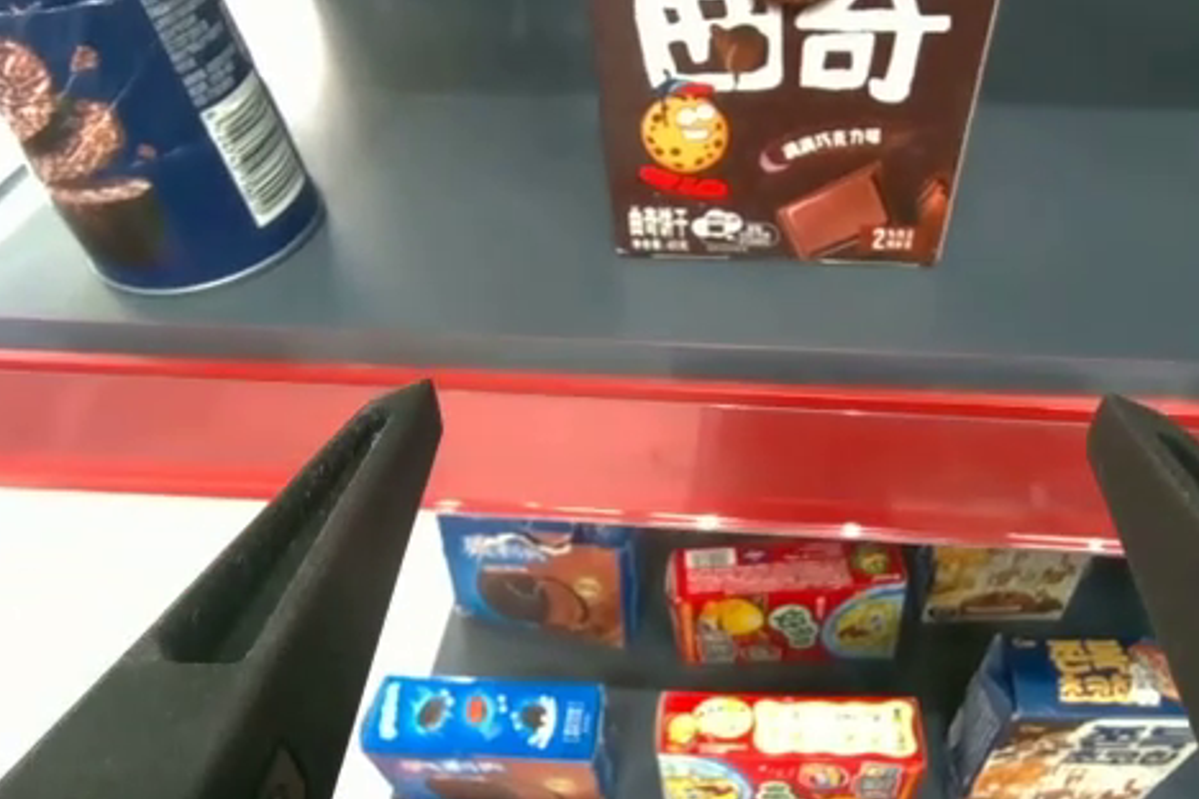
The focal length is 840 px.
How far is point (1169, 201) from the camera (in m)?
0.249
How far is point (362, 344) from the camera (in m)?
0.221
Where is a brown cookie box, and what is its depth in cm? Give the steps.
Position in the image: (792, 124)
Opposite edges: (603, 130), (967, 130)
Apparent span = 967 - 603 = 364 px
Real span ≈ 8.9 cm
Distance = focal length × real span / apparent span = 840 × 8.9 / 364 = 20.5 cm
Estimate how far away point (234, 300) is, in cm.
23.0
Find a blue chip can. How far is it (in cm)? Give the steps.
Position in the image: (134, 137)
Opposite edges: (32, 167), (252, 62)
Apparent span = √((252 - 32)² + (167 - 62)²) = 244 px
Real span ≈ 5.9 cm
Distance = focal length × real span / apparent span = 840 × 5.9 / 244 = 20.3 cm
